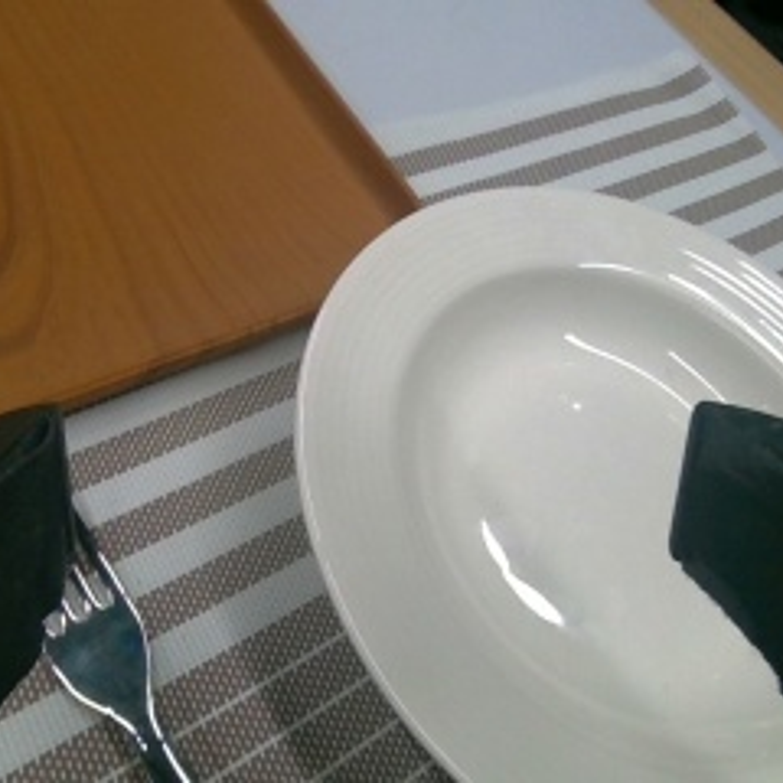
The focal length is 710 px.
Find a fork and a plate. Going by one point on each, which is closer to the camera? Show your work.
Fork: at (96, 647), depth ≈ 17.4 cm
Plate: at (533, 324), depth ≈ 24.2 cm
Comparison: 17.4 < 24.2
Closer: fork
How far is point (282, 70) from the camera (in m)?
0.297
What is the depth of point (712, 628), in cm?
20.9
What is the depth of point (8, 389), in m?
0.202
